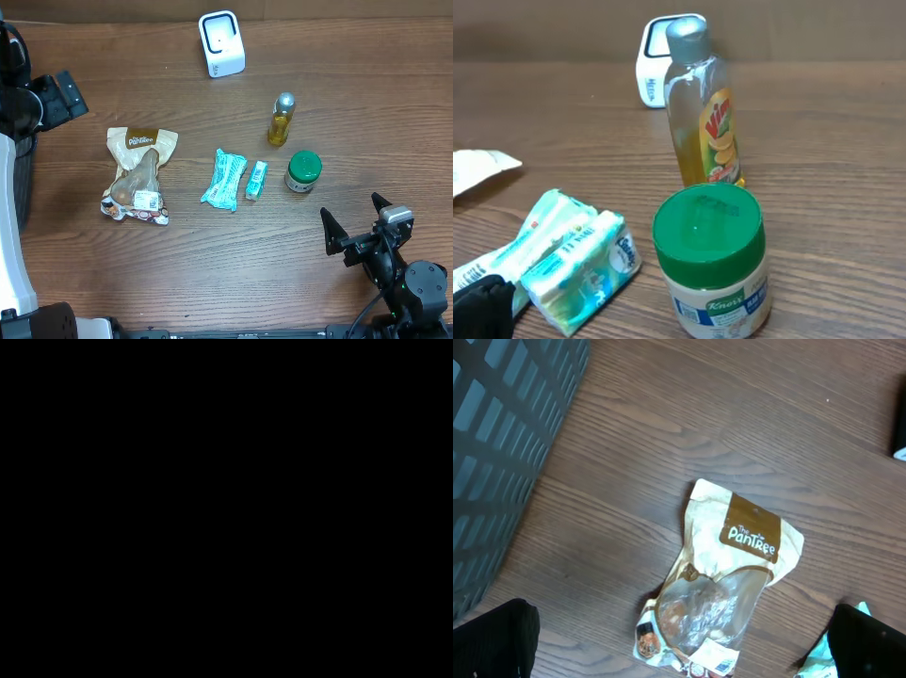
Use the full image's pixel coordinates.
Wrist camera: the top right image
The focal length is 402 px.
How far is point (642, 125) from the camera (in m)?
0.514
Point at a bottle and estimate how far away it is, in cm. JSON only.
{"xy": [703, 109], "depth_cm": 30.2}
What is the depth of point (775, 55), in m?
0.632
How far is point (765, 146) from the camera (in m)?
0.437
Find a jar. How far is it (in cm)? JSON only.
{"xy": [710, 263], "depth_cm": 20.9}
